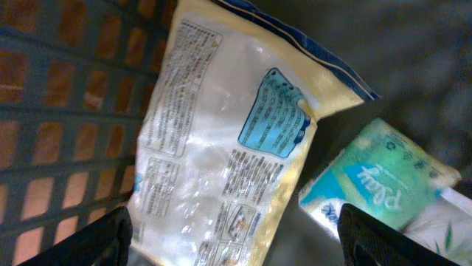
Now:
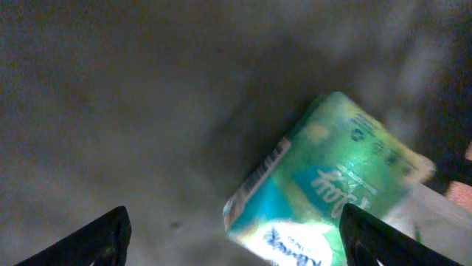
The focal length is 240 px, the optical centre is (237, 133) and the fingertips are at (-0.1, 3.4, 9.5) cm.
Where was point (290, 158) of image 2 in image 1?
[343, 157]
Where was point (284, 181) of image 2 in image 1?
[338, 172]
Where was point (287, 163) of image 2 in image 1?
[342, 161]
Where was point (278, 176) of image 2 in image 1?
[335, 169]
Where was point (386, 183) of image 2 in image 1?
[415, 181]
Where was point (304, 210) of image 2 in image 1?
[353, 194]
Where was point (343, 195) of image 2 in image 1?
[381, 186]
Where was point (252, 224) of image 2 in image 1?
[315, 201]
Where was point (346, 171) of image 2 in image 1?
[383, 169]
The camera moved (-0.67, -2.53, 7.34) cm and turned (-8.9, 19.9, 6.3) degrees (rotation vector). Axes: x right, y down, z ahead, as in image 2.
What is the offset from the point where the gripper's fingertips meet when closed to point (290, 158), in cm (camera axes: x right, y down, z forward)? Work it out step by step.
In image 1: (343, 157)
Lens distortion: small
Corrected for the turn = (343, 157) rotated by (8.9, -19.9, -6.3) degrees = (253, 112)
Parallax in y = 112 - 158 = -46 px
Pixels from centre = 112 - 133 = -21 px
Depth = (focal length × move down - pixels from centre × move ahead) / parallax = (240 × (-2.53) - (-21) × 7.34) / (-46) = (-607.2 - (-154.14)) / (-46) = -453.06 / (-46) = 9.8 cm
Right of the camera = (x - centre x) × depth / focal length = (290 - 237) × 9.8 / 240 = 2.2 cm
Down from the camera = (y - centre y) × depth / focal length = (158 - 133) × 9.8 / 240 = 1.0 cm
From the fingertips = (right, down, depth) - fingertips = (2.2, 1.0, 9.8) - (-0.1, 3.4, 9.5) = (2.3, -2.4, 0.3) cm
Would the fingertips close on that exact spot? no
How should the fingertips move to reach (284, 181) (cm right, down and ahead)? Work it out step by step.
In image 1: (338, 172)
Lens distortion: small
Corrected for the turn = (338, 172) rotated by (8.9, -19.9, -6.3) degrees = (250, 127)
Parallax in y = 127 - 181 = -54 px
Pixels from centre = 127 - 133 = -6 px
Depth = (focal length × move down - pixels from centre × move ahead) / parallax = (240 × (-2.53) - (-6) × 7.34) / (-54) = (-607.2 - (-44.04)) / (-54) = -563.16 / (-54) = 10.4 cm
Right of the camera = (x - centre x) × depth / focal length = (284 - 237) × 10.4 / 240 = 2.0 cm
Down from the camera = (y - centre y) × depth / focal length = (181 - 133) × 10.4 / 240 = 2.1 cm
From the fingertips = (right, down, depth) - fingertips = (2.0, 2.1, 10.4) - (-0.1, 3.4, 9.5) = (2.1, -1.3, 0.9) cm
Would the fingertips close on that exact spot? maybe
